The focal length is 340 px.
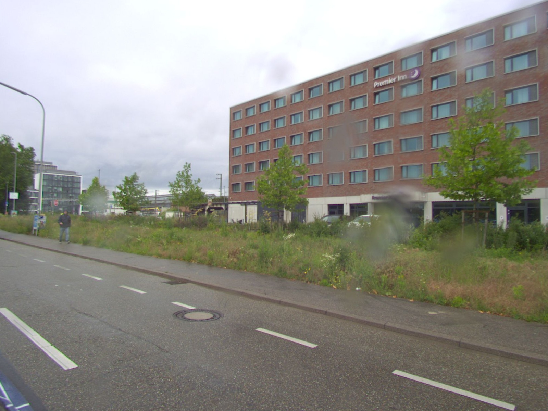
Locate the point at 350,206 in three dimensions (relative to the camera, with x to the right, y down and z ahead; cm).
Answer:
(948, 13, 4285)

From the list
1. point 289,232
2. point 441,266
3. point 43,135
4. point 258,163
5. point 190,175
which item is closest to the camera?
point 441,266

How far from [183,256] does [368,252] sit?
19.9 ft

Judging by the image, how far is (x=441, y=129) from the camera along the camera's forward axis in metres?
35.7

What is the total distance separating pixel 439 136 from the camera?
3620cm

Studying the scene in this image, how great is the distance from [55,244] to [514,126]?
19.8 m

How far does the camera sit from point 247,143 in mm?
55785

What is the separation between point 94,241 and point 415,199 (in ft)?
97.6

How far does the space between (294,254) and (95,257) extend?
7.19m

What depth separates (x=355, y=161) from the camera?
4251 cm

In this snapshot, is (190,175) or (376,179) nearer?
(190,175)

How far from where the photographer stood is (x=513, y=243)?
1171 centimetres

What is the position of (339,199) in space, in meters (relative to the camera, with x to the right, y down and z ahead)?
(8.35, -0.81, 43.77)

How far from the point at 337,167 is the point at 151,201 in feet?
75.9

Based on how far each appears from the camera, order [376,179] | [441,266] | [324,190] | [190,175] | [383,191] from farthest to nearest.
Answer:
[324,190] → [376,179] → [383,191] → [190,175] → [441,266]

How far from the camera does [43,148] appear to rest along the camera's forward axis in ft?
72.2

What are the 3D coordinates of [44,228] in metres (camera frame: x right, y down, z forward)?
(-15.04, 1.43, 21.99)

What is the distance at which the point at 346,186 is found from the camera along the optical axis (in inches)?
1696

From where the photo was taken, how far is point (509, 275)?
6954 mm

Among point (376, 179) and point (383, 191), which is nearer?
point (383, 191)

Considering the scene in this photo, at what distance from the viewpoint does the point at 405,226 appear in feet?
50.0

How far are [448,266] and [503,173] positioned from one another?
7.44 meters
